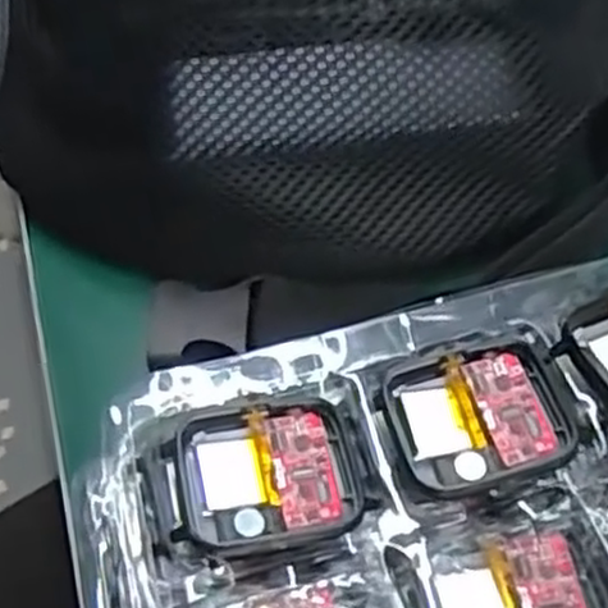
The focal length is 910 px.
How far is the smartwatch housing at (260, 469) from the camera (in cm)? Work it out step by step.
Edge pixels: (151, 489), (368, 490)
Physical size ≈ 5.3 cm
Size in pixels = √((368 − 151)² + (490 − 489)²) = 217 px
Distance = focal length × physical size / size in pixels = 910 × 5.3 / 217 = 22.2 cm
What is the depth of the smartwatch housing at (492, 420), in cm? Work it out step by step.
Edge pixels: (395, 450), (573, 394)
Physical size ≈ 4.7 cm
Size in pixels = √((573 − 395)² + (450 − 394)²) = 187 px
Distance = focal length × physical size / size in pixels = 910 × 4.7 / 187 = 22.9 cm
